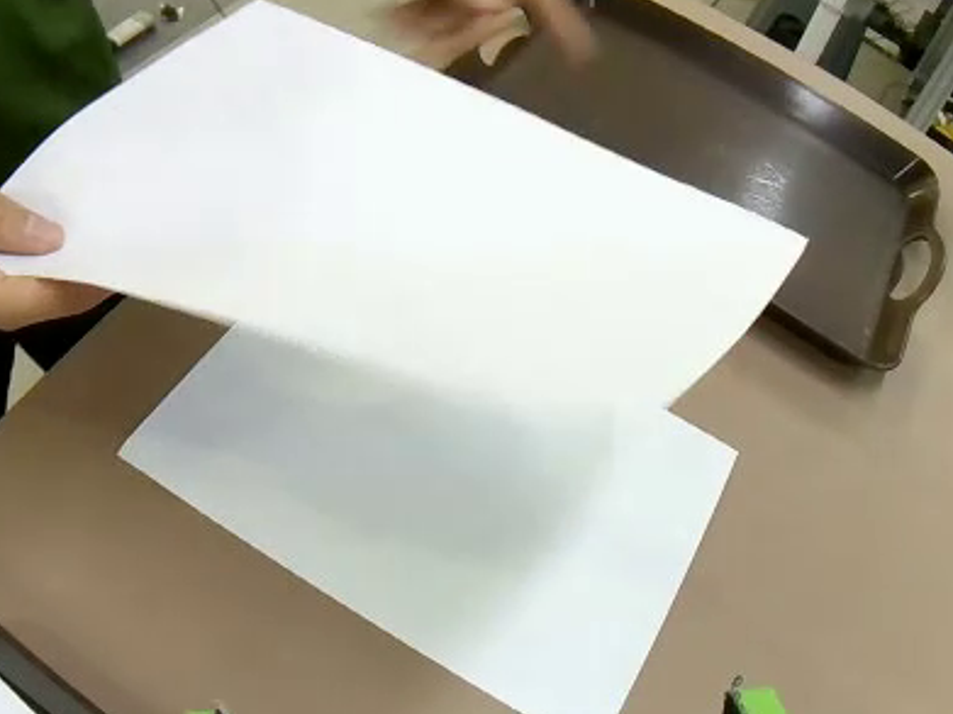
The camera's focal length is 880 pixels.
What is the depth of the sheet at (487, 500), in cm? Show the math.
Physical size ≈ 29.3 cm
Edge pixels: (220, 344), (669, 606)
Size in the image = √((669 − 220)² + (606 − 344)²) = 520 px
Distance from the camera = focal length × physical size ÷ size in the image = 880 × 29.3 ÷ 520 = 49.6 cm
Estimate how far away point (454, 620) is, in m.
0.44
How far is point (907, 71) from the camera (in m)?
2.39
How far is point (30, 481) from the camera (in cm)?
43.8
